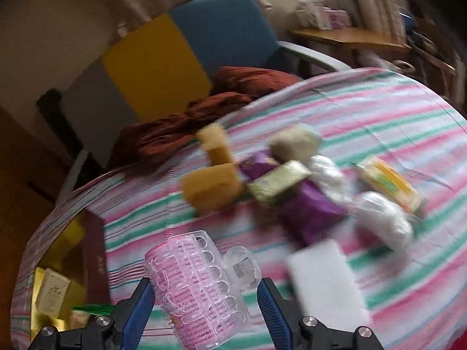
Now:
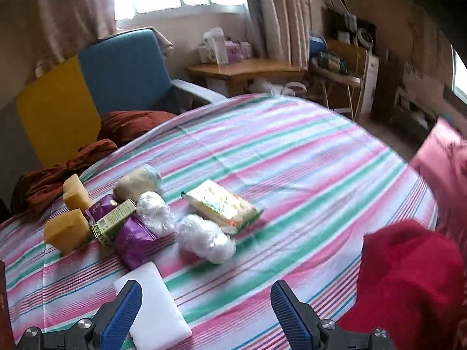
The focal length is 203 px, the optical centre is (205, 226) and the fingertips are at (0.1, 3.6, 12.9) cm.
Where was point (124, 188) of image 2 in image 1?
[285, 147]
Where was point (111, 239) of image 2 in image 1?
[276, 204]
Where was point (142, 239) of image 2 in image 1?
[326, 211]
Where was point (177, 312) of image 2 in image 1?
[360, 298]
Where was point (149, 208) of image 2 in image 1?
[326, 175]
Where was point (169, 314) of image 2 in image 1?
[353, 301]
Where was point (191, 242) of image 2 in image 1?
[378, 223]
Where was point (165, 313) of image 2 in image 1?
[349, 300]
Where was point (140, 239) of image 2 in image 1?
[324, 211]
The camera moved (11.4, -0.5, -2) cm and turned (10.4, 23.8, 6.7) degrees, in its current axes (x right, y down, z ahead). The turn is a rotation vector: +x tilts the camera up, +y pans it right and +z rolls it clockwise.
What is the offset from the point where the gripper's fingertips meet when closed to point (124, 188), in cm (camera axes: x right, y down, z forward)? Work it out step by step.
In image 1: (285, 147)
Lens distortion: too large to triangulate
Estimated depth ~ 29.3 cm
Right of the camera ~ -12.5 cm
Down from the camera ~ -5.8 cm
Offset = (right, down, depth) - fingertips = (-12.5, -5.8, 29.3) - (0.1, 3.6, 12.9) = (-12.6, -9.4, 16.4) cm
Would the fingertips close on that exact spot? no
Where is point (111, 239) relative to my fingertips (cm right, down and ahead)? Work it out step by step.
In image 1: (276, 204)
Lens distortion: too large to triangulate
Estimated depth ~ 26.8 cm
Right of the camera ~ -13.4 cm
Down from the camera ~ 1.9 cm
Offset = (right, down, depth) - fingertips = (-13.4, 1.9, 26.8) - (0.1, 3.6, 12.9) = (-13.5, -1.7, 13.9) cm
Would the fingertips close on that exact spot? no
